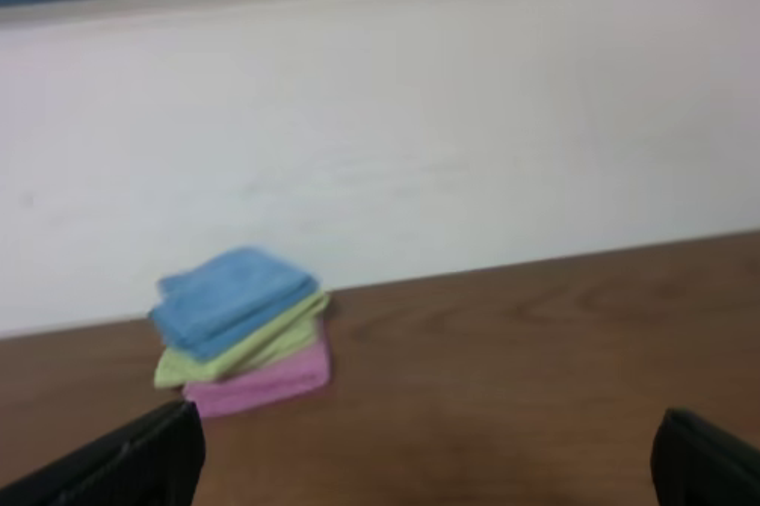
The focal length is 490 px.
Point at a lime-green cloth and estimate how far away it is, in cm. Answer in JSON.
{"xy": [287, 334], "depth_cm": 55.8}
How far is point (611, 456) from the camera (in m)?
0.446
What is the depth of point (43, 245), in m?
0.649
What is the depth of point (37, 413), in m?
0.552
